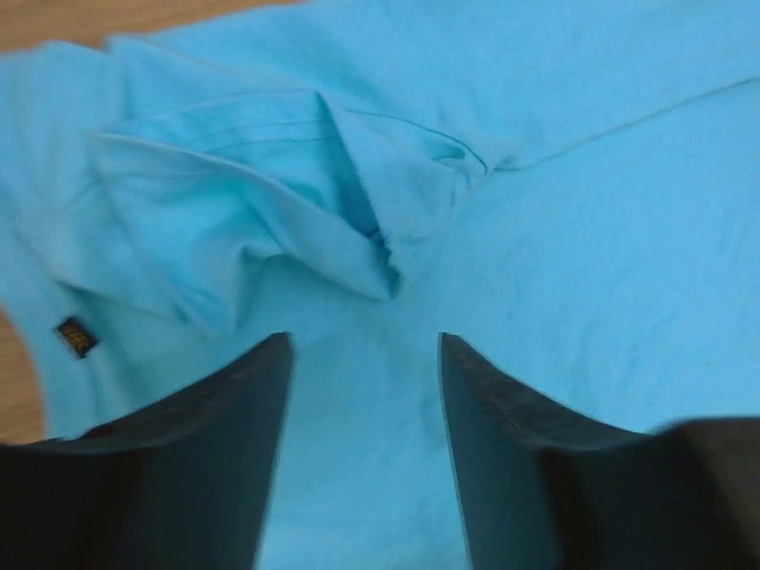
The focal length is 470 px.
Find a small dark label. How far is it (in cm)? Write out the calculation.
Pixel: (73, 331)
Edge pixels: (63, 323), (90, 350)
Apparent size = sqrt((90 - 63)^2 + (350 - 323)^2) = 38 px
Physical size: about 1.6 cm
Distance from the camera = focal length * physical size / apparent size = 470 * 1.6 / 38 = 19.8 cm
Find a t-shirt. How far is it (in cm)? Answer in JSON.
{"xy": [365, 178], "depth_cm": 20.2}
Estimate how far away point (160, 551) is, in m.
0.070
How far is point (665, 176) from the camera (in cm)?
24.3
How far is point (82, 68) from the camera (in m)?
0.197
